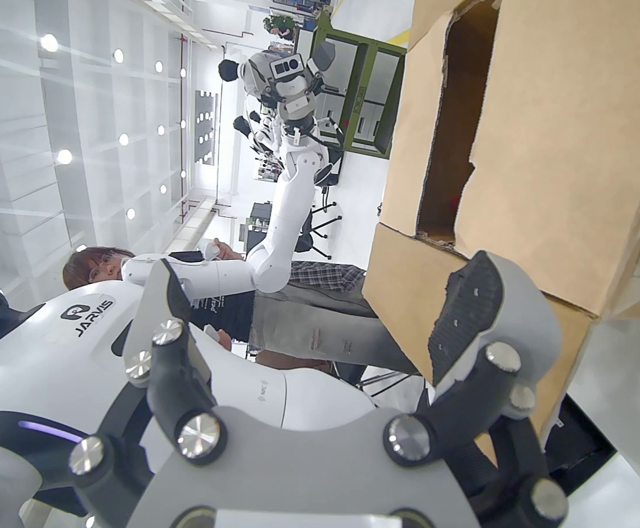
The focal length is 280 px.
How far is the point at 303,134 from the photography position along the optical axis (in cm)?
51.2

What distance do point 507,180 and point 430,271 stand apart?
0.345ft

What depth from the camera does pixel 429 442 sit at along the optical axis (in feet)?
0.19

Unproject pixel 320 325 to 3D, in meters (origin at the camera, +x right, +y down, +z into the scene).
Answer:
(-0.009, 0.210, 0.950)

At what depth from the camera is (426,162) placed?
282mm

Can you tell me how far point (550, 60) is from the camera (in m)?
0.15

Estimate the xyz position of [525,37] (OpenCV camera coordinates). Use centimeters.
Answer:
(13.9, -15.2, 16.7)

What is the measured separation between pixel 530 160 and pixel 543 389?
13.8 cm

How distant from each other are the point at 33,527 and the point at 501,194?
4.17m

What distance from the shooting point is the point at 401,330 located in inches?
12.53

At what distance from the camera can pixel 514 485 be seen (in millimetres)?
66

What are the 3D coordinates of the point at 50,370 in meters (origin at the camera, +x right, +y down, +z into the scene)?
(-0.323, 0.129, 0.315)

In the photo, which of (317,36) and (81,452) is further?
(317,36)

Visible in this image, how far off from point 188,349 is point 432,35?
361mm

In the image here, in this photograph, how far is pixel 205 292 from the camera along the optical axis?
2.192 feet

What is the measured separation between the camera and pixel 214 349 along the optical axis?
1.615ft

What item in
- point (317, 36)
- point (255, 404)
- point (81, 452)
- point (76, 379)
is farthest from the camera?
point (317, 36)

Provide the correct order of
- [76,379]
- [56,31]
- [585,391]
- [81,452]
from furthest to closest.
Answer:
[56,31], [76,379], [585,391], [81,452]

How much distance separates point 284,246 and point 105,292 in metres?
0.36

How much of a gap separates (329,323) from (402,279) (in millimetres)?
665

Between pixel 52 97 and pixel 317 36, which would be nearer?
pixel 317 36

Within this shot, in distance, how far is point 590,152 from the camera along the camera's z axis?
136mm

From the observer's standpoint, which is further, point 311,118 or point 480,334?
point 311,118
